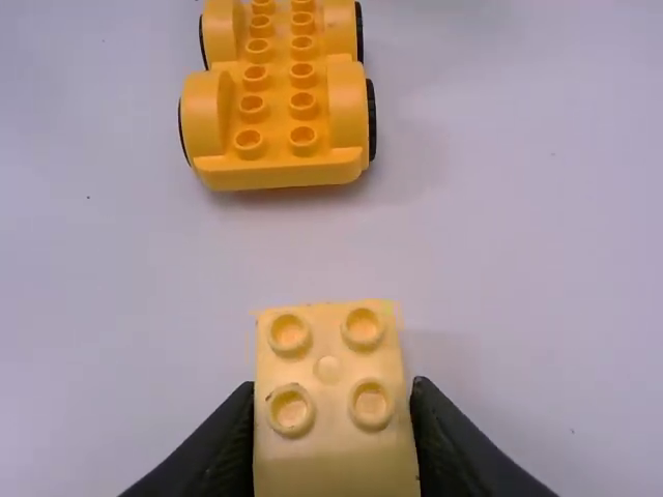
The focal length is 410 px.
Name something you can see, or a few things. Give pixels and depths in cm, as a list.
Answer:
- small block (332,456): 8.1 cm

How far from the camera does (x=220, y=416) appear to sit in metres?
0.074

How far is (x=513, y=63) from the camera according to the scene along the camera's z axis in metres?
0.173

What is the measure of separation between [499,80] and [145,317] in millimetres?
161

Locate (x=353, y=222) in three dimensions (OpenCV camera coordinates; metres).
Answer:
(0.007, -0.010, 0.132)

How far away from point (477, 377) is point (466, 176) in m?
0.070

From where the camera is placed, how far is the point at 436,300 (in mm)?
117

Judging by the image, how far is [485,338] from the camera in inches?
4.35

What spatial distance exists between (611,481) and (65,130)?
21.0 cm

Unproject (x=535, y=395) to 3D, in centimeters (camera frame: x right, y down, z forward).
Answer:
(5.1, 3.6, 10.2)

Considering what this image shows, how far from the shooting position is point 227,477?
69mm

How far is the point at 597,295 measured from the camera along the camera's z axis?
11.6 cm

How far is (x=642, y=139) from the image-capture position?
5.80 inches

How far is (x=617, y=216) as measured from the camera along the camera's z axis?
13.0 cm

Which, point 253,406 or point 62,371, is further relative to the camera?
point 62,371

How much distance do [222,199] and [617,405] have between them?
5.07 inches

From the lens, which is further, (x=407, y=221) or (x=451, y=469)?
(x=407, y=221)

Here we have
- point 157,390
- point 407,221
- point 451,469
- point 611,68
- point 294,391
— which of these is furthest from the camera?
point 611,68
